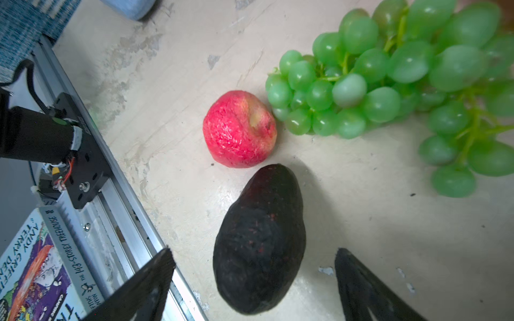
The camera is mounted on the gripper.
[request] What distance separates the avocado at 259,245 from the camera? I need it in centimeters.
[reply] 9.8 cm
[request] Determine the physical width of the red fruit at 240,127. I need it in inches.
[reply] 2.1 in
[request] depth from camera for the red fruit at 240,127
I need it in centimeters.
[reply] 12.2 cm
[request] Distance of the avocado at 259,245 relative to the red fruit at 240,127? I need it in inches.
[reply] 2.7 in
